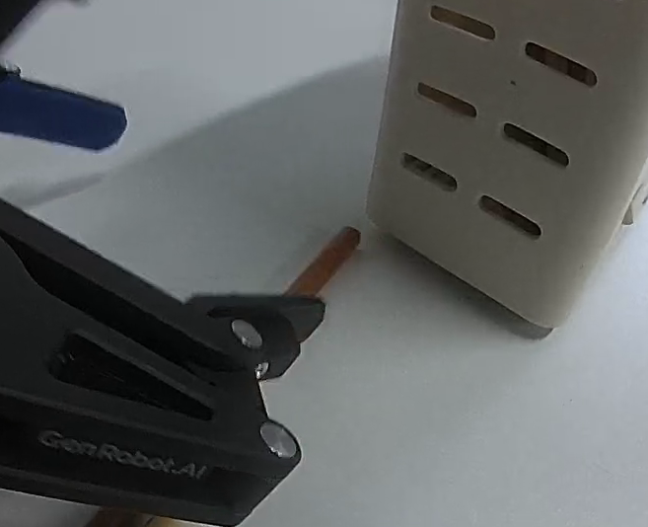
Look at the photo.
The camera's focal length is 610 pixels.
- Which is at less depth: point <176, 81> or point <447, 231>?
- point <447, 231>
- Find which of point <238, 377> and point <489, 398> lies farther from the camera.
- point <489, 398>
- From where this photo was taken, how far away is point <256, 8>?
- roughly 374 mm
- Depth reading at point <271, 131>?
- roughly 249 mm
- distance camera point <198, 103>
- roughly 266 mm
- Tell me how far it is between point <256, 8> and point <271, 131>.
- roughly 171 mm
